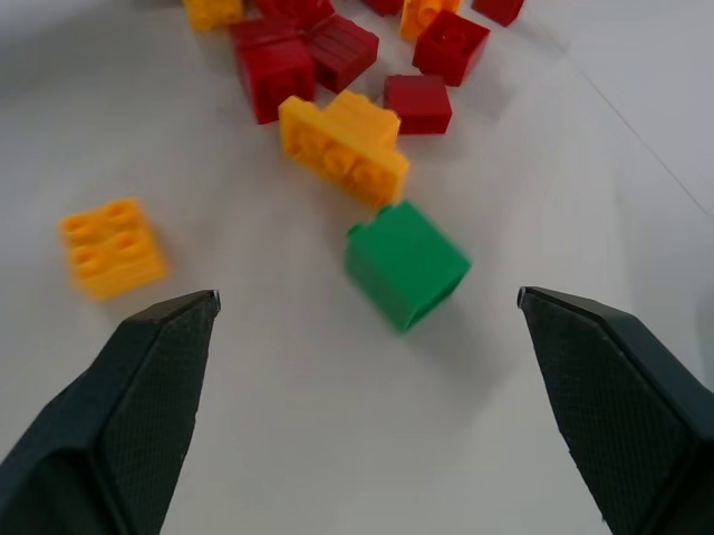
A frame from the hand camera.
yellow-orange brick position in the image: (x=344, y=146)
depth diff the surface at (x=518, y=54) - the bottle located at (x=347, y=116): Not in view.
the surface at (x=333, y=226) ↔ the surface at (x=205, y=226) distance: 5.7 centimeters.
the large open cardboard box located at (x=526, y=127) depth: Can't see any large open cardboard box.
